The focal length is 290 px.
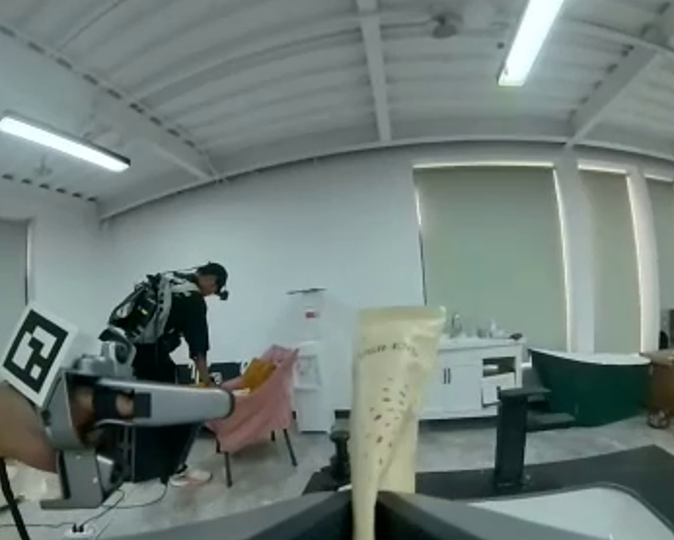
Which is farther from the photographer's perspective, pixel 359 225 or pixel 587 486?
pixel 359 225

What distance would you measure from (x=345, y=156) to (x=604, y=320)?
330.0 cm

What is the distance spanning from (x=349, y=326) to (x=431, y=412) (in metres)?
1.167

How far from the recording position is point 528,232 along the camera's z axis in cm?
270.0

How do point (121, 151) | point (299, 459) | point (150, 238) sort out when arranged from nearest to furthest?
point (299, 459), point (121, 151), point (150, 238)

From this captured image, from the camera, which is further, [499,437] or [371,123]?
[371,123]

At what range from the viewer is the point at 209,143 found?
296.1 centimetres

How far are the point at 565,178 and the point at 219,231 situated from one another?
384.7 centimetres

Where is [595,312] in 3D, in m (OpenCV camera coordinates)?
(2.740, 0.310, 2.450)

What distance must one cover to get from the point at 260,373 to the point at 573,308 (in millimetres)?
3104

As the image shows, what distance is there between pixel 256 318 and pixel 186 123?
2.042 metres

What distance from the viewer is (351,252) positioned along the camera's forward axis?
9.833 feet

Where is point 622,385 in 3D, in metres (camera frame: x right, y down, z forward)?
(2.447, 0.836, 1.706)

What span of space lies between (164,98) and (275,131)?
1.089 meters

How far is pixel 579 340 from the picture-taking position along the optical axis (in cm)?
236.9

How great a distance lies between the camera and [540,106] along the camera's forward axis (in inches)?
92.98

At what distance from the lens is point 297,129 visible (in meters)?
2.947

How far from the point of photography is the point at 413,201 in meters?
2.935

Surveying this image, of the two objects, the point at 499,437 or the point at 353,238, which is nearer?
the point at 499,437

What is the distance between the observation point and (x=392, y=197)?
117.55 inches

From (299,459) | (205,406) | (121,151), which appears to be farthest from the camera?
(121,151)

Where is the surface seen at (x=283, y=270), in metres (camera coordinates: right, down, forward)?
(-0.567, -0.009, 3.133)

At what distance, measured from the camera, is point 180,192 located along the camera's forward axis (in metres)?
3.585
